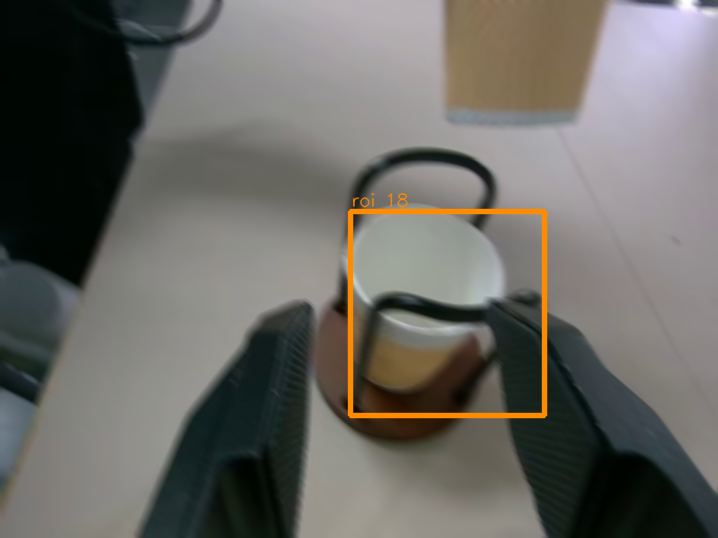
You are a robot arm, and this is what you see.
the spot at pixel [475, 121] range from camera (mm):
180
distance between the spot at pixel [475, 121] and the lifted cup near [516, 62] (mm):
26
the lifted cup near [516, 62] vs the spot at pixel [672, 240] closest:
lifted cup near [516, 62]
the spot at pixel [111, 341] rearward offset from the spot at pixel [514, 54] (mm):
107
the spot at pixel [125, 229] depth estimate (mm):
319
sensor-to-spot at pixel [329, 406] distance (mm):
257
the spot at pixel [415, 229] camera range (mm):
227
